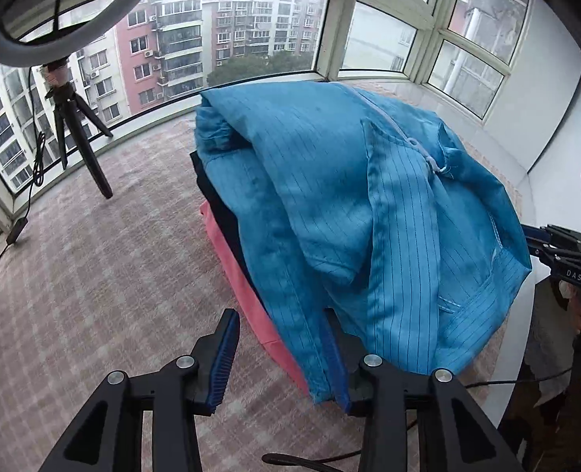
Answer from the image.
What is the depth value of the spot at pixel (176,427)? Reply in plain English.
From the viewpoint of this photo, the spot at pixel (176,427) is 0.042 m away.
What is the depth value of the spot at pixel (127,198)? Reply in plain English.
From the viewpoint of this photo, the spot at pixel (127,198) is 0.303 m away.
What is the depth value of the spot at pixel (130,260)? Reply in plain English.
From the viewpoint of this photo, the spot at pixel (130,260) is 0.248 m away.
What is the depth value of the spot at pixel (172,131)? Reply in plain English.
From the viewpoint of this photo, the spot at pixel (172,131) is 0.407 m away.
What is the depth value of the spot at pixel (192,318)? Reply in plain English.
From the viewpoint of this photo, the spot at pixel (192,318) is 0.221 m away.
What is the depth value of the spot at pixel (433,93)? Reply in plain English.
From the viewpoint of this photo, the spot at pixel (433,93) is 0.940 m away.
